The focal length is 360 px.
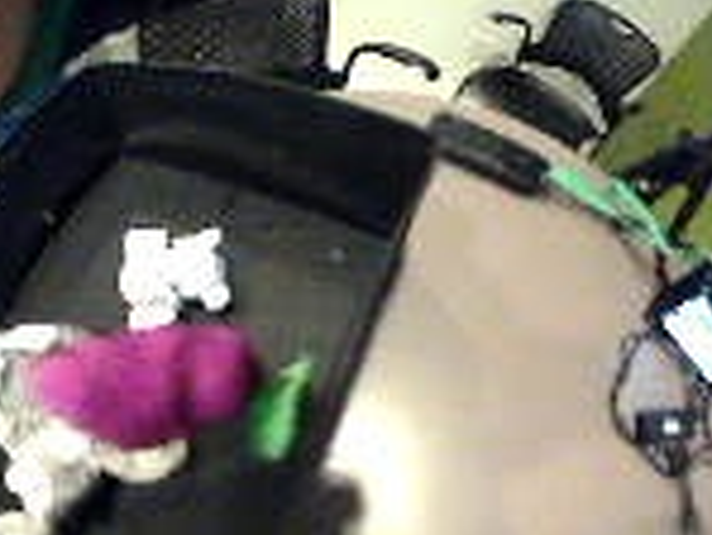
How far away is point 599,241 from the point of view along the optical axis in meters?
0.431

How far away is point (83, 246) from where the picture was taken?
356 millimetres

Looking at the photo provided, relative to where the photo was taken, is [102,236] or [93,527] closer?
[93,527]

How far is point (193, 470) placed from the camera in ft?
0.811

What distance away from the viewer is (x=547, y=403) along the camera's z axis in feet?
0.979

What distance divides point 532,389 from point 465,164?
0.948 ft

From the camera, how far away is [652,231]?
432 millimetres

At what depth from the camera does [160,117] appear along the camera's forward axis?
1.199ft

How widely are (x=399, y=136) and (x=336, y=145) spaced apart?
59mm

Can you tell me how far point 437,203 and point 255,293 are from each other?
0.760ft

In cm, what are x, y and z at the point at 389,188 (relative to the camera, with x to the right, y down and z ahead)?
(2.9, -7.0, 32.4)

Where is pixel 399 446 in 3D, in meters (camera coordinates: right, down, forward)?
(0.036, 0.146, 0.271)

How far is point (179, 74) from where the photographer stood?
1.020ft

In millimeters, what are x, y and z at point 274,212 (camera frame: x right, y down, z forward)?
(-86, -61, 391)

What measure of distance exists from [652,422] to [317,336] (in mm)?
356

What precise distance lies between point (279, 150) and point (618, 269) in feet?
1.387

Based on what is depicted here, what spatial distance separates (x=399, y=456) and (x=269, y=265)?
8.51 inches

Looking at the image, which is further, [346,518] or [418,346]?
[418,346]

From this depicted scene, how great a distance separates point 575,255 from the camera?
0.410 meters

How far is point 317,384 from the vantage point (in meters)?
0.300
